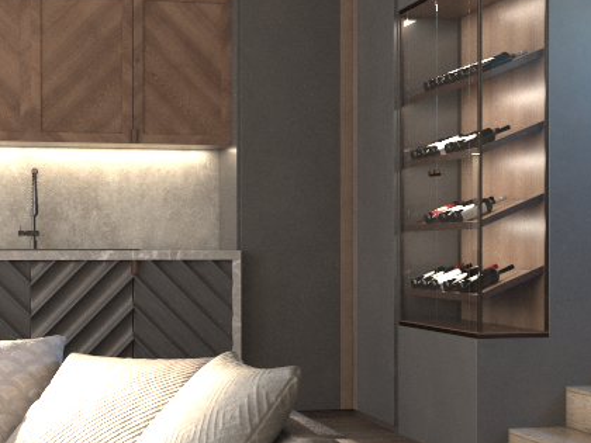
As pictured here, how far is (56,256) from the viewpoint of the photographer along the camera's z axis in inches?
260

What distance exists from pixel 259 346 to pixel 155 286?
0.69 meters

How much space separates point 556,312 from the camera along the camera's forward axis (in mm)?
5595

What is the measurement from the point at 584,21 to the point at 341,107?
1815mm

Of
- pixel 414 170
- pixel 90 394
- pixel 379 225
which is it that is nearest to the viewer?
pixel 90 394

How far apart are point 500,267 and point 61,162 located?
287cm

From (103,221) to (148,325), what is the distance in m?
0.83

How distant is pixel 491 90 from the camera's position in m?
5.53

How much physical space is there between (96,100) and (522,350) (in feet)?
9.25

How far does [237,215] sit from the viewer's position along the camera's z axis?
6.97 m

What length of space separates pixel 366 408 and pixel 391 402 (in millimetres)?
423

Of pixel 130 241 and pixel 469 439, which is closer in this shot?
pixel 469 439

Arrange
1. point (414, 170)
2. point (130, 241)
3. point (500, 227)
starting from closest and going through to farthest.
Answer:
point (500, 227)
point (414, 170)
point (130, 241)

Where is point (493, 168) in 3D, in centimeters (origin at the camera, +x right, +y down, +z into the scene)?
(87, -23, 553)

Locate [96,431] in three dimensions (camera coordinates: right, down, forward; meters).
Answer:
(-0.46, 0.48, 2.85)

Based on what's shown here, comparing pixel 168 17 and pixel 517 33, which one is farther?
pixel 168 17

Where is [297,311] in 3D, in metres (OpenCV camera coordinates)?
(0.01, 0.51, 7.03)

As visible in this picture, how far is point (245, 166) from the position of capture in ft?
22.9

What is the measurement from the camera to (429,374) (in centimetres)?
602

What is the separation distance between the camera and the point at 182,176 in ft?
24.2

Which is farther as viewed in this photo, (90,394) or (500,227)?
(500,227)

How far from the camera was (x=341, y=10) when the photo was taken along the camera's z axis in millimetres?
7137

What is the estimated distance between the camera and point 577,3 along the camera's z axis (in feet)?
18.5
